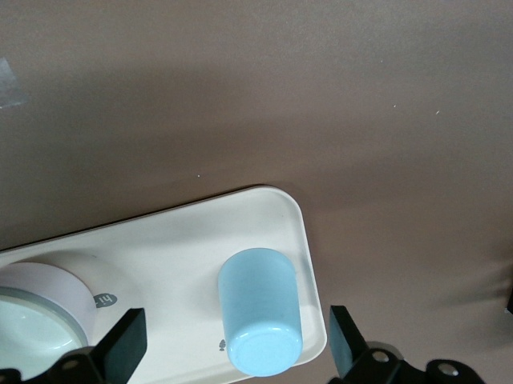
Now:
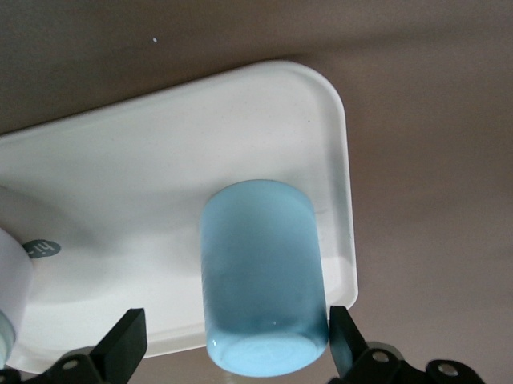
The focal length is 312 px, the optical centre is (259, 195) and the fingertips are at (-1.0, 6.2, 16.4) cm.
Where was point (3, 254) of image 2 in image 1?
[87, 300]
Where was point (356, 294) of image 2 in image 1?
[325, 340]
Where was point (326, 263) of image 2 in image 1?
[302, 310]
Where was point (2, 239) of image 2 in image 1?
[85, 291]
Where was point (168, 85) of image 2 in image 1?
[201, 198]
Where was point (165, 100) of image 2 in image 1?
[198, 206]
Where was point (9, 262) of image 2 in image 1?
[89, 306]
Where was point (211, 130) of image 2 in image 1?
[225, 222]
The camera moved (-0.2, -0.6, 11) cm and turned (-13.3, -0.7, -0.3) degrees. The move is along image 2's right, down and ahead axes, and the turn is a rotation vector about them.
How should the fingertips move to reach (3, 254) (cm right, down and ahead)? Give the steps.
Same point in image 1: (87, 300)
Lens distortion: small
Corrected for the turn = (87, 300) rotated by (13.3, 0.7, 0.3) degrees = (100, 223)
Disparity in x = 100 - 3 = 97 px
Pixels from centre = 100 - 259 = -159 px
Depth = (focal length * move right - pixels from centre * move ahead) / disparity = (312 * (-0.2) - (-159) * 11) / 97 = (-62.4 - (-1749)) / 97 = 1686.6 / 97 = 17.4 cm
Right of the camera ~ -14.4 cm
Down from the camera ~ 3.4 cm
Offset = (right, down, depth) - fingertips = (-14.4, 3.4, 17.4) - (-1.0, 6.2, 16.4) = (-13.4, -2.8, 1.0) cm
Is that point where the fingertips would close? no
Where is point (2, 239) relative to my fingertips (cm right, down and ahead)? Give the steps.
Same point in image 1: (85, 291)
Lens distortion: small
Corrected for the turn = (85, 291) rotated by (13.3, 0.7, 0.3) degrees = (97, 215)
Disparity in x = 97 - 2 = 95 px
Pixels from centre = 97 - 259 = -162 px
Depth = (focal length * move right - pixels from centre * move ahead) / disparity = (312 * (-0.2) - (-162) * 11) / 95 = (-62.4 - (-1782)) / 95 = 1719.6 / 95 = 18.1 cm
Right of the camera ~ -15.1 cm
Down from the camera ~ 2.6 cm
Offset = (right, down, depth) - fingertips = (-15.1, 2.6, 18.1) - (-1.0, 6.2, 16.4) = (-14.1, -3.6, 1.7) cm
Is that point where the fingertips would close? no
